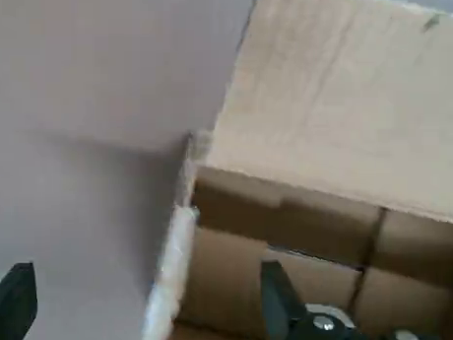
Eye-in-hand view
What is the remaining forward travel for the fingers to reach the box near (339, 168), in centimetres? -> Around 7.7 cm.
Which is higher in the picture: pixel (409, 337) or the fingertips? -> The fingertips.
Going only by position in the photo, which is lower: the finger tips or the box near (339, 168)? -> The finger tips.
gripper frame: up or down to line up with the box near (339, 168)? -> Up.
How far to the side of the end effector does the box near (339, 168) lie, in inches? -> Right 4.3 in.
